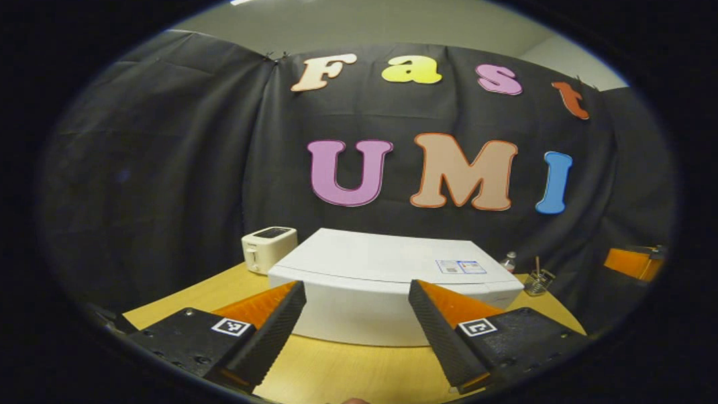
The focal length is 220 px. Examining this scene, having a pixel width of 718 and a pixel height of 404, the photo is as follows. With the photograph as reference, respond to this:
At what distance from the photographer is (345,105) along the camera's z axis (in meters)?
0.747

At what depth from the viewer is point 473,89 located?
59.4cm

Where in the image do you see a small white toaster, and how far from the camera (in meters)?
(269, 248), 0.608 meters

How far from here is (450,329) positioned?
0.070 m

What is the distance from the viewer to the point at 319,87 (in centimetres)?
75.8

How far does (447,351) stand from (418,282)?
0.074 meters

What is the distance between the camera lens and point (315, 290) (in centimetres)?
27.9

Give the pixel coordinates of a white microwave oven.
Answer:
(390,280)

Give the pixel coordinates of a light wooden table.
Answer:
[344, 371]

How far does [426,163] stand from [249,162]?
73.3 cm

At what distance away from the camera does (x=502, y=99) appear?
54.4 centimetres

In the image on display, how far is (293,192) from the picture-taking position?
31.89 inches

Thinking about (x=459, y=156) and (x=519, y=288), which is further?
(x=459, y=156)

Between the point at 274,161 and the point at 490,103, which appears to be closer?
the point at 490,103

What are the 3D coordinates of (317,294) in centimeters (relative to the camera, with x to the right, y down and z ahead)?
(-6.0, 15.3, 28.0)

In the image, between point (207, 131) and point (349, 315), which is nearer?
point (349, 315)

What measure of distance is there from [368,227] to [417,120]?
0.470 m

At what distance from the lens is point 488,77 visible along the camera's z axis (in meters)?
0.558

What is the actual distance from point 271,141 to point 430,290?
2.937ft

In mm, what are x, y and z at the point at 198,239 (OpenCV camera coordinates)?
(-654, 177, 682)
